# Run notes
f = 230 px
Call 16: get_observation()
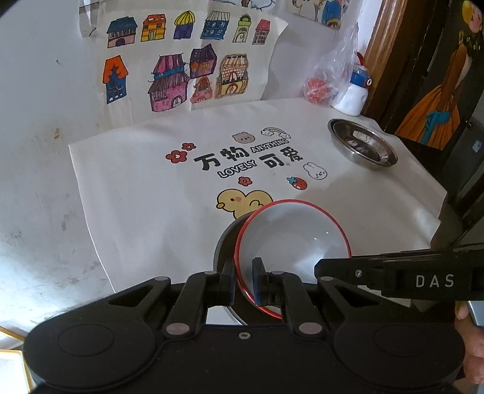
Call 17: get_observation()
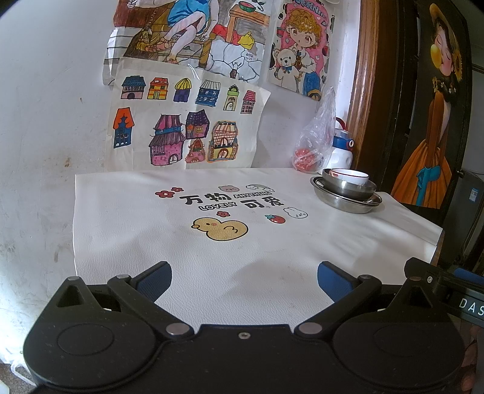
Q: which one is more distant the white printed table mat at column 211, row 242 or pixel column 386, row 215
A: The farther one is pixel column 386, row 215.
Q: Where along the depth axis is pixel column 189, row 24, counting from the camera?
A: 14.1in from the camera.
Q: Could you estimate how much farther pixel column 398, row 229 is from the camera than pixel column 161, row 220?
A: Around 3.5in, I think.
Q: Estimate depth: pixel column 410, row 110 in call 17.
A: Close to 29.6in.
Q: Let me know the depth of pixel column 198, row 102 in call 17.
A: About 18.3in.
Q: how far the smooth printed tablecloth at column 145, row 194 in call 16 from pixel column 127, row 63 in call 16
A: Close to 9.1in.
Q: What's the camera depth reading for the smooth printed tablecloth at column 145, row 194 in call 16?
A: Estimated at 10.6in.
